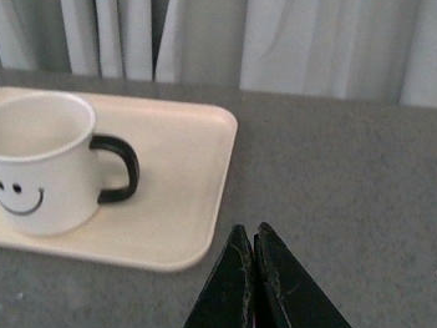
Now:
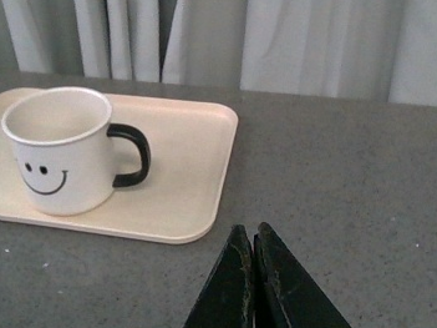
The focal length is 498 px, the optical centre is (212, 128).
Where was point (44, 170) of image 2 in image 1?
[17, 188]
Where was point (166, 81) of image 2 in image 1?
[159, 79]
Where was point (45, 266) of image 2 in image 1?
[19, 297]
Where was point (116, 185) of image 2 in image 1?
[101, 201]
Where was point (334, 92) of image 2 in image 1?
[342, 93]
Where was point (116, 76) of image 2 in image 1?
[105, 74]
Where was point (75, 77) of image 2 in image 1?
[61, 75]
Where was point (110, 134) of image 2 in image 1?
[93, 146]
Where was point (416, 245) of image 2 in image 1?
[436, 272]
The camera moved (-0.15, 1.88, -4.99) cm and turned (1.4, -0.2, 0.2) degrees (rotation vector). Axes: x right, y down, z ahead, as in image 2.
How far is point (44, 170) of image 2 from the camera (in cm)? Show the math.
In image 1: (17, 188)
Lens distortion: small
Corrected for the turn = (17, 188) rotated by (-1.4, 0.2, -0.2) degrees = (19, 201)
Parallax in y = 201 - 170 = 31 px
Pixels from centre = 201 - 128 = 73 px
Depth = (focal length × move down - pixels from centre × move ahead) / parallax = (498 × 1.88 - 73 × (-4.99)) / 31 = (936.24 - (-364.27)) / 31 = 1300.51 / 31 = 42.0 cm
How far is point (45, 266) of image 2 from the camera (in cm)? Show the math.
In image 1: (19, 297)
Lens distortion: small
Corrected for the turn = (19, 297) rotated by (-1.4, 0.2, -0.2) degrees = (20, 311)
Parallax in y = 311 - 266 = 45 px
Pixels from centre = 311 - 128 = 183 px
Depth = (focal length × move down - pixels from centre × move ahead) / parallax = (498 × 1.88 - 183 × (-4.99)) / 45 = (936.24 - (-913.17)) / 45 = 1849.41 / 45 = 41.1 cm
